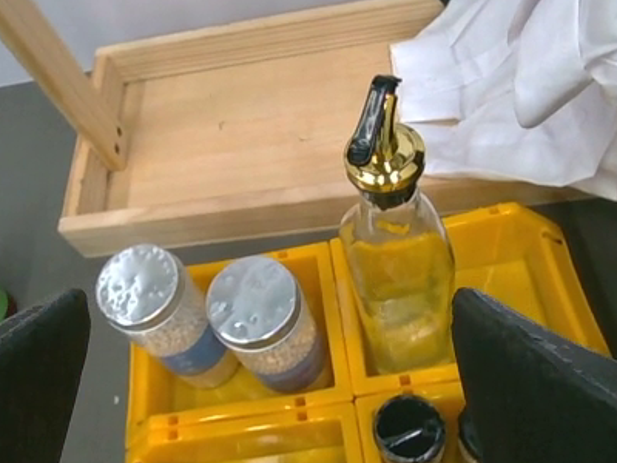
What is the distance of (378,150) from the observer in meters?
0.24

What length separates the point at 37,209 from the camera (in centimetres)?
62.3

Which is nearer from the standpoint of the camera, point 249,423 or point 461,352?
point 461,352

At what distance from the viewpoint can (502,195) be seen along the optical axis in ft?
1.66

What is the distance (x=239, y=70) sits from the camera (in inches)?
26.20

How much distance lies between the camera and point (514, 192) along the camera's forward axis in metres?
0.50

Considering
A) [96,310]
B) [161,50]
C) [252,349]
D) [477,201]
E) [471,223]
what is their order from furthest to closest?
[161,50] > [96,310] > [477,201] > [471,223] > [252,349]

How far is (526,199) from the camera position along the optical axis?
516mm

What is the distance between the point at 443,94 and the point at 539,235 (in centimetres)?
18.9

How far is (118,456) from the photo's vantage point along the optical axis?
48.2 cm

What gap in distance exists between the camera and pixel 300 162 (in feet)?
1.93

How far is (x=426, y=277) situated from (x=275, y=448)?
201mm

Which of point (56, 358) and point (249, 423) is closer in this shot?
point (56, 358)

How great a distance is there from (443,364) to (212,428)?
0.524 feet

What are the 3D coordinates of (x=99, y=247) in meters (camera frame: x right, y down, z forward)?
(-0.198, 0.015, 0.566)

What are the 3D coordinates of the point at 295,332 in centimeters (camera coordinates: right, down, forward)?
(-0.8, 6.1, 36.9)

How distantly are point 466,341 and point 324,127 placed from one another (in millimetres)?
483

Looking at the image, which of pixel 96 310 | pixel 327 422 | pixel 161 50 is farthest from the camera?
pixel 161 50

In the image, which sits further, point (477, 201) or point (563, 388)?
point (477, 201)

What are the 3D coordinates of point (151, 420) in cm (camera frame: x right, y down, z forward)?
(-10.8, 13.0, 41.5)

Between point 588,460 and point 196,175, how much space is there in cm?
54.6

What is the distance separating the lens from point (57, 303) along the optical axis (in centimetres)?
12.7

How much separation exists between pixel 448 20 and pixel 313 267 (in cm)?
31.7
